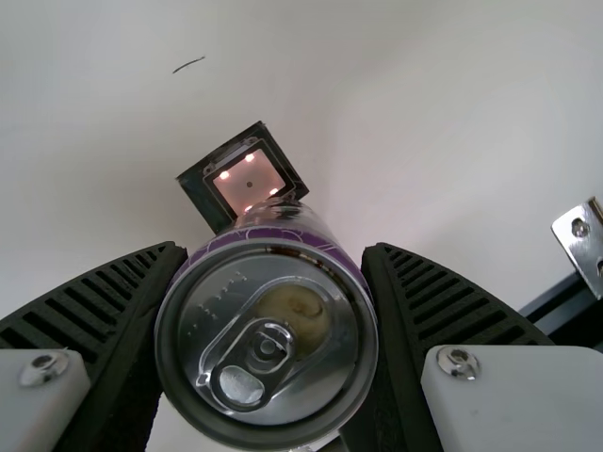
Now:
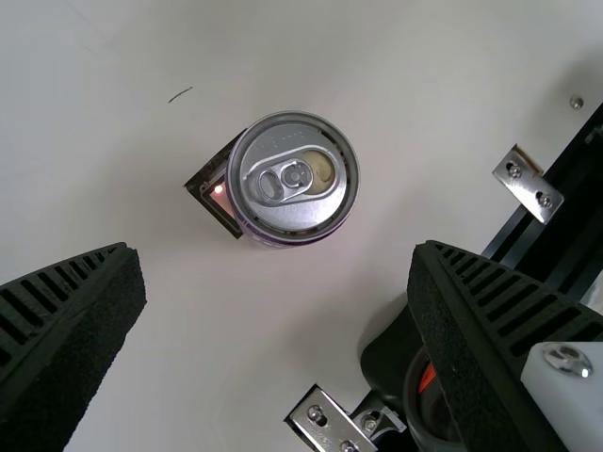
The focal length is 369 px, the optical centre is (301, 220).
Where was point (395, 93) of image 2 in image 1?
[456, 105]
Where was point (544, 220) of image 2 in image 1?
[598, 294]
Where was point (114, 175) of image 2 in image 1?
[100, 152]
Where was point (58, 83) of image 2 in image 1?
[46, 27]
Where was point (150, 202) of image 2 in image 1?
[136, 191]
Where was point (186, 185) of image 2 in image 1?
[178, 178]
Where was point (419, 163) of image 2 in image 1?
[463, 199]
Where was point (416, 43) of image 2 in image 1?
[503, 40]
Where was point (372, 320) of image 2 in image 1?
hidden
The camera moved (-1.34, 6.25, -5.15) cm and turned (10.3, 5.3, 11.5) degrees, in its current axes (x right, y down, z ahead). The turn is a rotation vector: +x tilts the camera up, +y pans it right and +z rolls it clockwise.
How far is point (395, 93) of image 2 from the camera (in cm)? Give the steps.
Match in image 1: (456, 105)
Lens distortion: small
With the camera's turn undone = (456, 105) rotated by (-10.3, -5.3, -11.5) degrees = (394, 154)
Disparity in y = 154 - 93 = 61 px
Pixels from centre = 154 - 220 = -66 px
Depth = (focal length × move down - pixels from centre × move ahead) / disparity = (369 × 6.25 - (-66) × (-5.15)) / 61 = (2306.25 - 339.9) / 61 = 1966.35 / 61 = 32.2 cm
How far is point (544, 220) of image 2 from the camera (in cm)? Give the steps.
Match in image 1: (598, 294)
Lens distortion: small
With the camera's turn undone = (598, 294) rotated by (-10.3, -5.3, -11.5) degrees = (570, 301)
Disparity in y = 301 - 220 = 81 px
Pixels from centre = 301 - 220 = 81 px
Depth = (focal length × move down - pixels from centre × move ahead) / disparity = (369 × 6.25 - 81 × (-5.15)) / 81 = (2306.25 - (-417.15)) / 81 = 2723.4 / 81 = 33.6 cm
